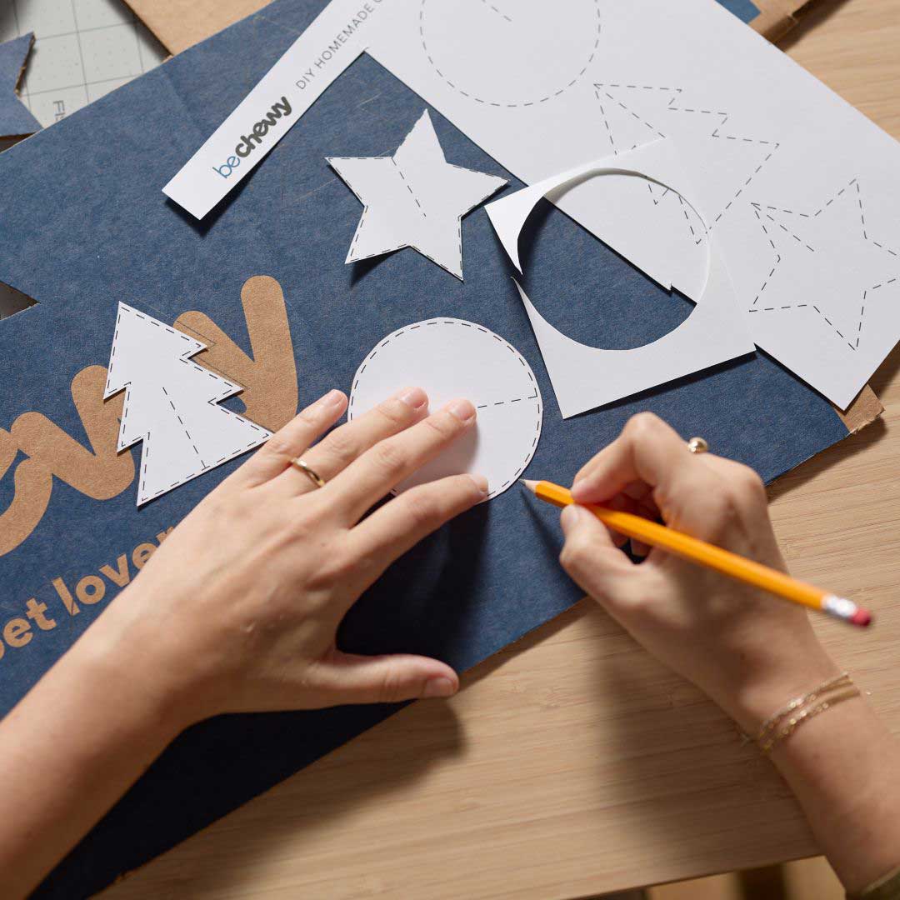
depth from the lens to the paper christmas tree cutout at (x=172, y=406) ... 0.547 meters
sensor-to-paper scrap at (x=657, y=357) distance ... 0.548 meters
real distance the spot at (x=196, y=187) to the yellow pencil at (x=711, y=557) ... 0.313 meters
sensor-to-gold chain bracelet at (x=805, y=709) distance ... 0.489 meters
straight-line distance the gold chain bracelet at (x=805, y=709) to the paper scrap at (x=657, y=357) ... 0.179 meters
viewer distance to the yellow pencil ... 0.462 meters
